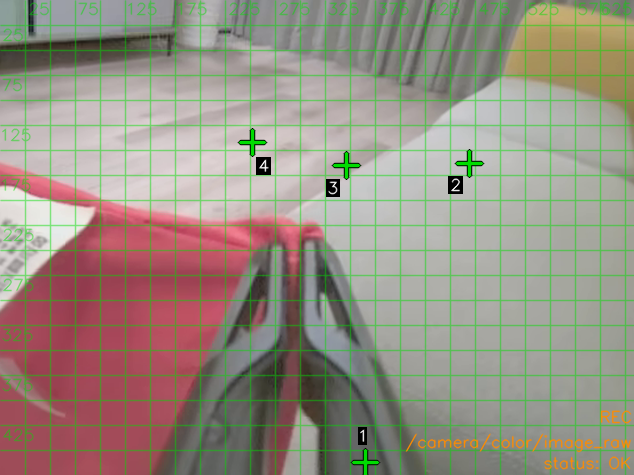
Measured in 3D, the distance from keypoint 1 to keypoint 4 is 2.13 meters.
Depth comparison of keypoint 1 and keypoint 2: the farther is keypoint 2.
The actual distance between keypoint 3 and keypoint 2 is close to 0.96 meters.
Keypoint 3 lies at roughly 2.10 meters from the camera.
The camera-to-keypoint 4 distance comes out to 2.14 meters.
